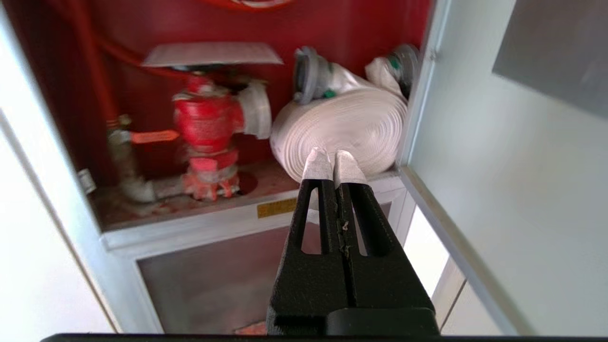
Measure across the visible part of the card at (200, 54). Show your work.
Real size ~ 19.6 cm
Edge pixels: (147, 56), (275, 52)
Size in the image = sqrt((275 - 147)**2 + (56 - 52)**2) = 128 px
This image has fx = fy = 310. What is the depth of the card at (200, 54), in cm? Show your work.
Depth = focal length * real size / size in the image = 310 * 19.6 / 128 = 47.5 cm
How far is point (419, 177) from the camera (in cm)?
65.0
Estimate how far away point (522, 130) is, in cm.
40.2
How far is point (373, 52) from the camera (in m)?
0.689
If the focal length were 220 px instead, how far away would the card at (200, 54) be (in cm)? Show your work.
Depth = focal length * real size / size in the image = 220 * 19.6 / 128 = 33.7 cm
